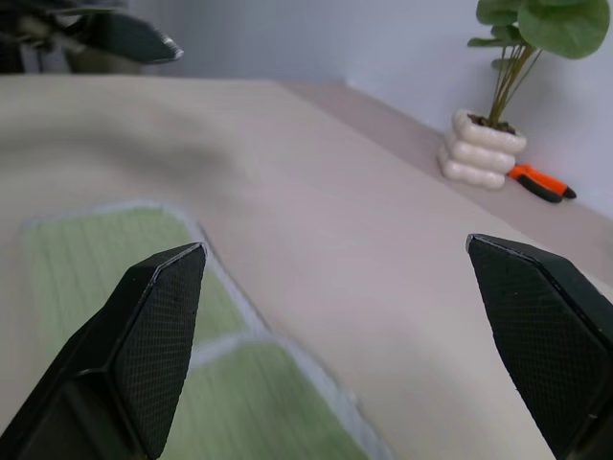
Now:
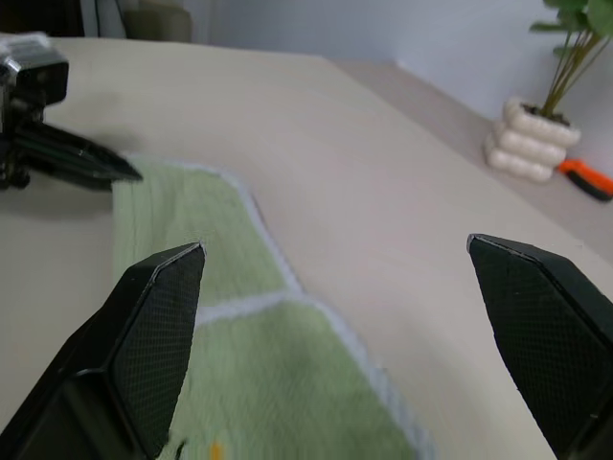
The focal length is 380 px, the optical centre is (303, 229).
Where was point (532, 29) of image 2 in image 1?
[470, 44]
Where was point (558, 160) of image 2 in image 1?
[509, 167]
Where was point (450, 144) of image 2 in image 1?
[405, 158]
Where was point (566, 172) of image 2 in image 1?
[517, 177]
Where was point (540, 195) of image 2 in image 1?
[496, 201]
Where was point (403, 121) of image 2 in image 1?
[358, 139]
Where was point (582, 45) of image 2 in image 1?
[518, 57]
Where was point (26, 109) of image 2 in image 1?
out of view
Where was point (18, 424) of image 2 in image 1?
on the gripper
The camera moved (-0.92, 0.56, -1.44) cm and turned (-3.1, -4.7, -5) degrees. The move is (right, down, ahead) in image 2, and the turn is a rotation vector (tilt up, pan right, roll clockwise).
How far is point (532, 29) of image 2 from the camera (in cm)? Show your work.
In image 1: (470, 44)
Lens distortion: small
Without the rotation = (470, 44) rotated by (3.1, 4.7, 5) degrees = (532, 27)
Parallax in y = 27 - 29 = -2 px, too small to triangulate
Estimated depth ≈ 44.6 cm
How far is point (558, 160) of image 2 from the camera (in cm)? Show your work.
In image 1: (509, 167)
Lens distortion: small
Without the rotation = (509, 167) rotated by (3.1, 4.7, 5) degrees = (559, 163)
Parallax in y = 163 - 160 = 3 px, too small to triangulate
Estimated depth ≈ 48.7 cm
